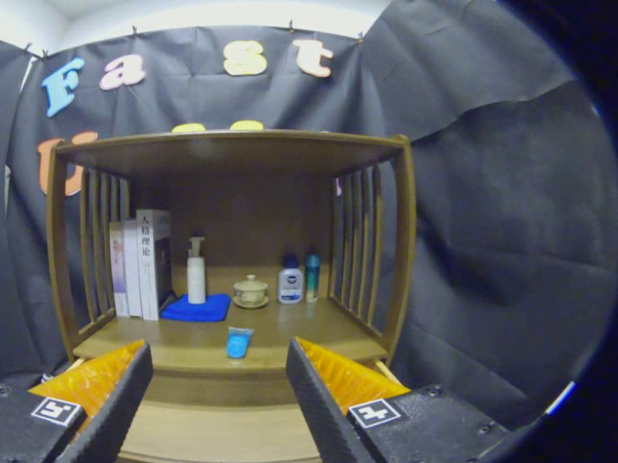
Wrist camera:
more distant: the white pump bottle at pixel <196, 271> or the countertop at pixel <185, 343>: white pump bottle
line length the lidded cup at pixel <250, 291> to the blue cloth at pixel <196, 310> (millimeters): 136
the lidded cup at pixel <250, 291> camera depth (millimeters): 607
